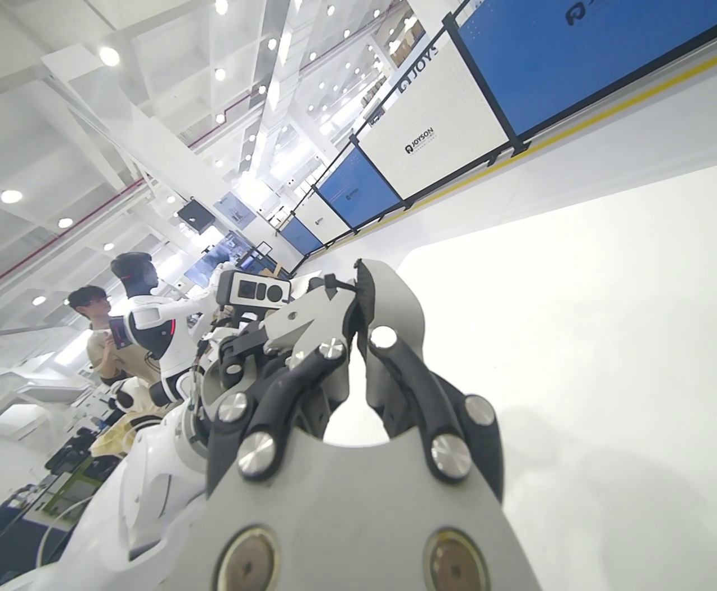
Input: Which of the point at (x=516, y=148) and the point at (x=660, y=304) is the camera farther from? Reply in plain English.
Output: In this photo, of the point at (x=516, y=148) and the point at (x=660, y=304), the more distant one is the point at (x=516, y=148).
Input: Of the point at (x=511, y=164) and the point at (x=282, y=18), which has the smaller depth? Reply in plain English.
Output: Of the point at (x=511, y=164) and the point at (x=282, y=18), the camera is closer to the point at (x=511, y=164).
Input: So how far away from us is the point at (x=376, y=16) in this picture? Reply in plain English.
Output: From where the picture was taken, the point at (x=376, y=16) is about 6.39 m away.
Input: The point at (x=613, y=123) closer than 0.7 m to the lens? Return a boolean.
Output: False
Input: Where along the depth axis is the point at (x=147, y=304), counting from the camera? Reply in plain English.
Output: Along the camera's viewing axis, the point at (x=147, y=304) is 1.37 m out.
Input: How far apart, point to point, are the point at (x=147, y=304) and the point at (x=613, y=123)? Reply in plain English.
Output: Straight-line distance, the point at (x=147, y=304) to the point at (x=613, y=123): 2.90 m.
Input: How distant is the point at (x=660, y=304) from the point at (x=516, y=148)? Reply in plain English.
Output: The real-world distance between the point at (x=516, y=148) and the point at (x=660, y=304) is approximately 2.44 m.
